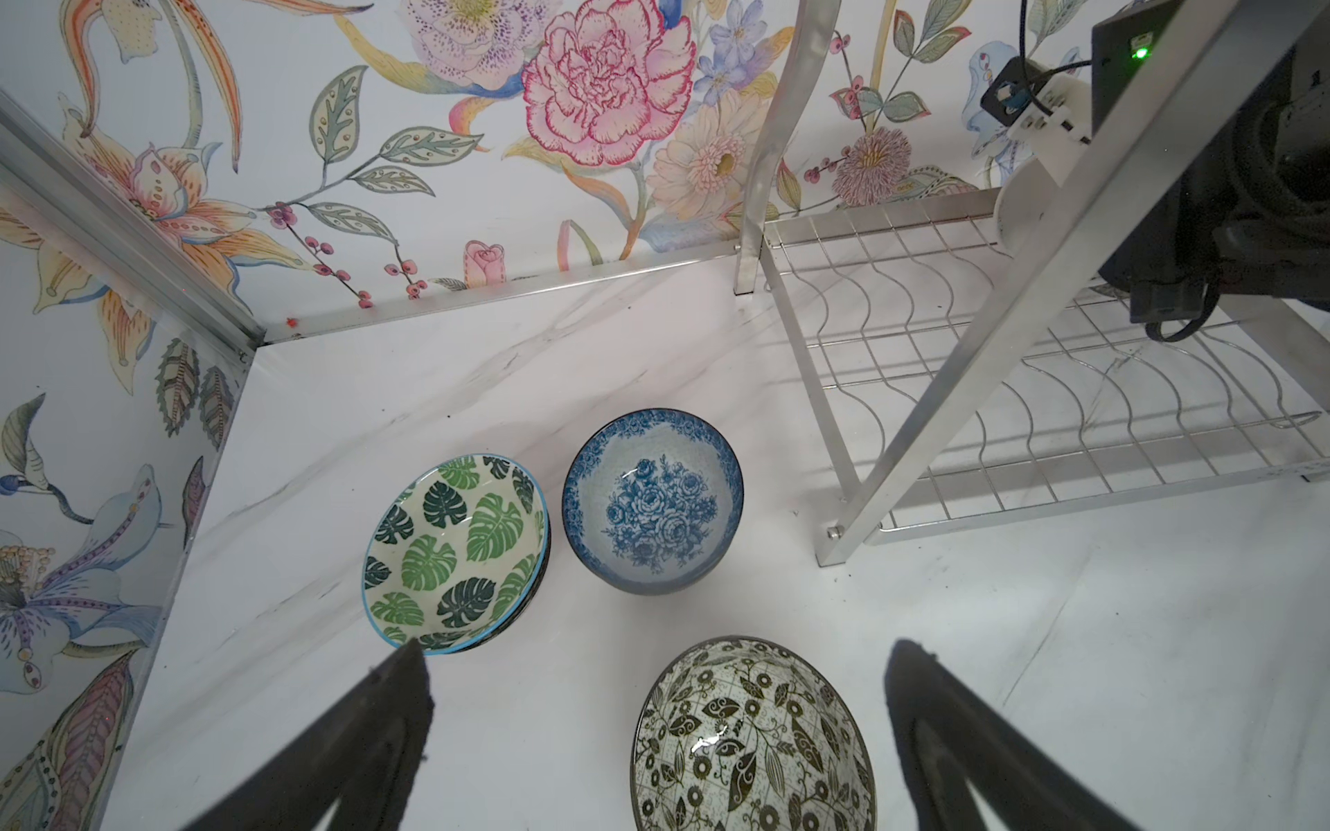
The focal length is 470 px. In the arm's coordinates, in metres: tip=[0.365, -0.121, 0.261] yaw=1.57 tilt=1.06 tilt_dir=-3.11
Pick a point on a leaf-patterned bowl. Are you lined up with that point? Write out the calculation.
Leaf-patterned bowl: pixel (750, 754)
Where the gripper would land if it went straight down: (677, 711)
Offset right in the picture: about 0.041 m
Offset up in the picture: about -0.019 m
Picture right, in the arm's axes = (cos(yaw), sin(yaw)) = (cos(1.57), sin(1.57)) = (0.001, 1.000)
Picture up, in the arm's axes = (-sin(yaw), cos(yaw)) = (-1.000, 0.001)
Move = offset right * picture right + offset up * picture up = 0.041 * (0.001, 1.000) + (-0.019) * (-1.000, 0.001) = (0.019, 0.041) m
Goal = tip + move = (0.365, -0.121) + (0.019, 0.041) = (0.384, -0.080) m
Distance to move = sqrt(0.019^2 + 0.041^2) = 0.045 m
Lined up (within 0.02 m)? 0.045 >= 0.02, so no
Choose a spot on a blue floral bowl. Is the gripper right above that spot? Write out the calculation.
Blue floral bowl: pixel (653, 489)
Where the gripper would land if it went straight down: (677, 711)
Offset right in the picture: about -0.015 m
Offset up in the picture: about 0.132 m
Picture right, in the arm's axes = (cos(yaw), sin(yaw)) = (cos(1.57), sin(1.57)) = (0.001, 1.000)
Picture up, in the arm's axes = (-sin(yaw), cos(yaw)) = (-1.000, 0.001)
Move = offset right * picture right + offset up * picture up = -0.015 * (0.001, 1.000) + 0.132 * (-1.000, 0.001) = (-0.132, -0.015) m
Goal = tip + move = (0.365, -0.121) + (-0.132, -0.015) = (0.233, -0.136) m
Distance to move = sqrt((-0.132)^2 + (-0.015)^2) = 0.133 m
Lined up (within 0.02 m)? 0.133 >= 0.02, so no
